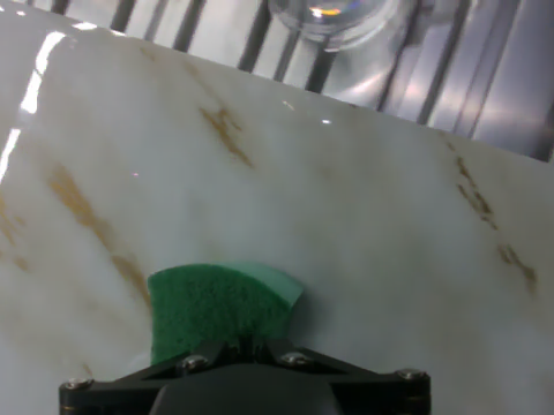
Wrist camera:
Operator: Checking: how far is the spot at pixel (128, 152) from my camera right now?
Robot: I'd say 29.1 centimetres.
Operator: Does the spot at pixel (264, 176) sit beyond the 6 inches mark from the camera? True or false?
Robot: true
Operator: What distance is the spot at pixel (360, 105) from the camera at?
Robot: 28.0 centimetres, roughly.
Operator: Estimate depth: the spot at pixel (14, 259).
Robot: 29.5 centimetres from the camera.
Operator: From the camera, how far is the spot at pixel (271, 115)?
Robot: Looks like 28.3 centimetres.
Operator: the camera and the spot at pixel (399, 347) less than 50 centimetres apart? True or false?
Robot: true
